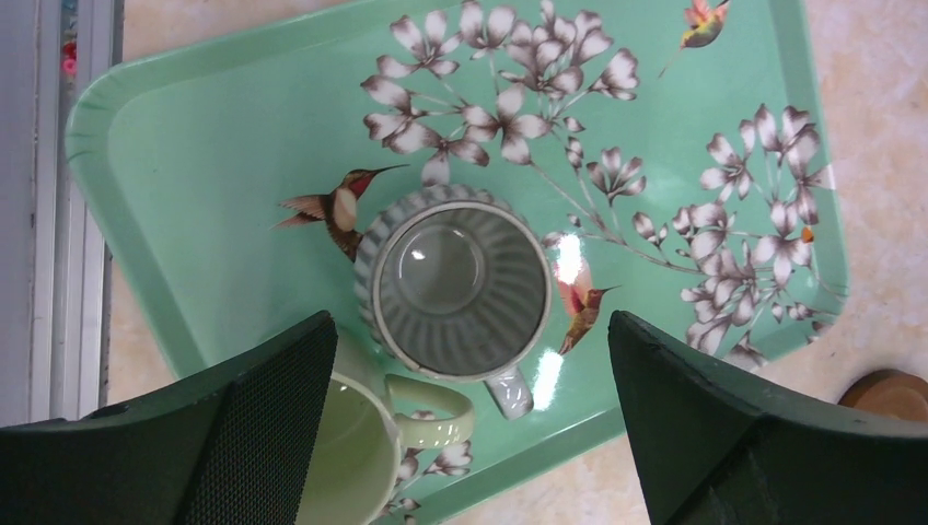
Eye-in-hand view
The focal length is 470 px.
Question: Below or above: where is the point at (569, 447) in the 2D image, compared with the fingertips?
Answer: Below

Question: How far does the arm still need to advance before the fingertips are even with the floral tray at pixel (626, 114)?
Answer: Around 193 mm

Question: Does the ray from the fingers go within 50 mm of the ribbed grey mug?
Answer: No

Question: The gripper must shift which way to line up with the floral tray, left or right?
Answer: Right

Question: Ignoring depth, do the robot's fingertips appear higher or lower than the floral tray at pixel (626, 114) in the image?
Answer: Lower

